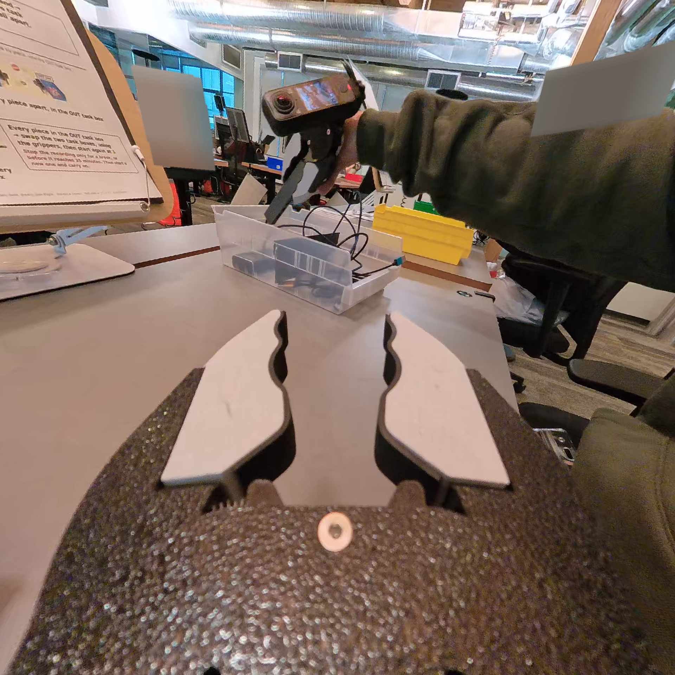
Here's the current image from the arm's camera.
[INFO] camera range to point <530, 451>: 7 centimetres
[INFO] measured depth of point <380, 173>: 117 centimetres
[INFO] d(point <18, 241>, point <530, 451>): 242 centimetres
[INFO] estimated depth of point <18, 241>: 157 centimetres
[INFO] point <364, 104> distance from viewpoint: 107 centimetres
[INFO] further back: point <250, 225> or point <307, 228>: Point <307, 228>
